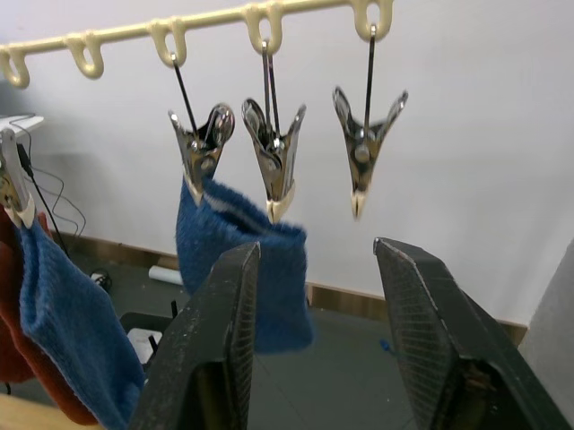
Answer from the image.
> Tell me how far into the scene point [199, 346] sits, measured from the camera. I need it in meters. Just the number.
0.061
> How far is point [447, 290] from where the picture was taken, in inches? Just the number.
2.8
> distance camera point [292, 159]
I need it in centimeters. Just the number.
18.3
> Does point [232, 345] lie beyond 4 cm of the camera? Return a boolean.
True
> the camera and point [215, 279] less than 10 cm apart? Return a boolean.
True
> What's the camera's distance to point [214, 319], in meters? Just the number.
0.066
